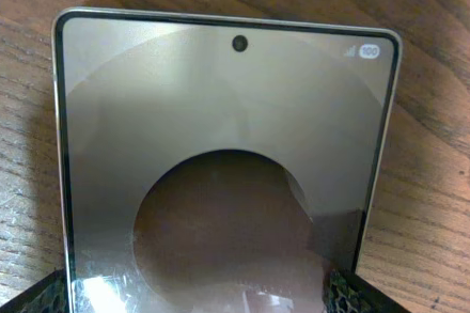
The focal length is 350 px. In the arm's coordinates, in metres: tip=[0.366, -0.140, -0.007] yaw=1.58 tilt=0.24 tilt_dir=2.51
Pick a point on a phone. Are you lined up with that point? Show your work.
Phone: at (222, 110)
Spot straight below the gripper: (189, 279)
Offset right in the image ≈ 0.007 m
Offset up in the image ≈ 0.049 m
Image right, in the arm's axes = (cos(yaw), sin(yaw)) = (cos(1.58), sin(1.58)) = (-0.009, 1.000)
Image up, in the arm's axes = (-sin(yaw), cos(yaw)) = (-1.000, -0.009)
Move = offset right × image right + offset up × image up = 0.007 × (-0.009, 1.000) + 0.049 × (-1.000, -0.009) = (-0.049, 0.007) m
Target = tip + move = (0.366, -0.140) + (-0.049, 0.007) = (0.317, -0.133) m
Length of the move = √((-0.049)² + 0.007²) = 0.049 m
Lined up (within 0.02 m)? 0.049 ≥ 0.02, so no
